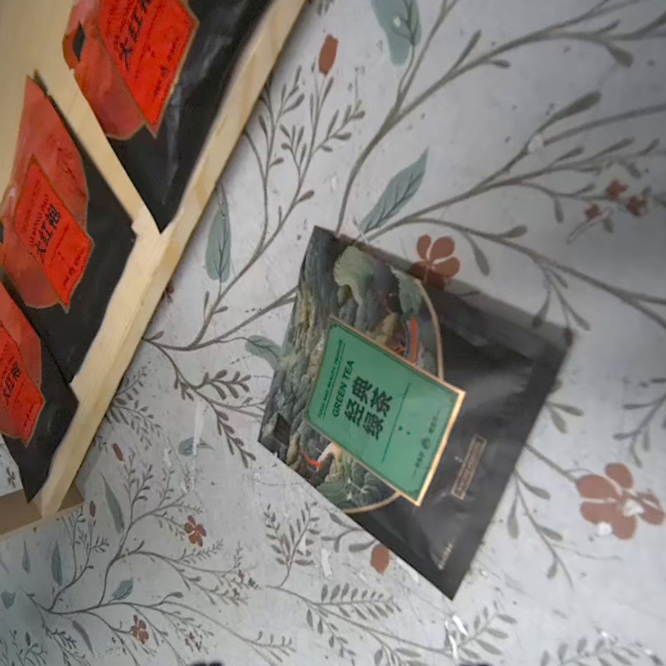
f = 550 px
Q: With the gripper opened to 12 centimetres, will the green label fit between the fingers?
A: Yep
